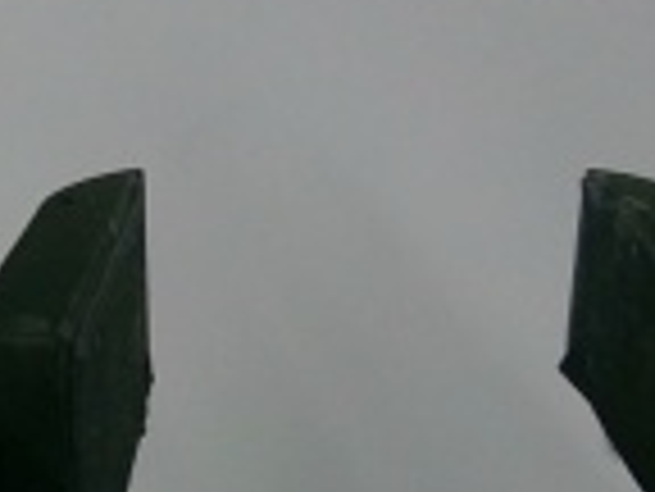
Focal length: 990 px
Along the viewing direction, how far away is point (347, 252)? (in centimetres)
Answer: 27.0 cm
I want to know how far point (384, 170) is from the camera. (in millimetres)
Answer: 285 mm
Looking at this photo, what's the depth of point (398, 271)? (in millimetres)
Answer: 269 mm
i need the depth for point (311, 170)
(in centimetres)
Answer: 28.2 cm
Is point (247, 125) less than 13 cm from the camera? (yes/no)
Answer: no
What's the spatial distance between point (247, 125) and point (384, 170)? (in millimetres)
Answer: 42 mm
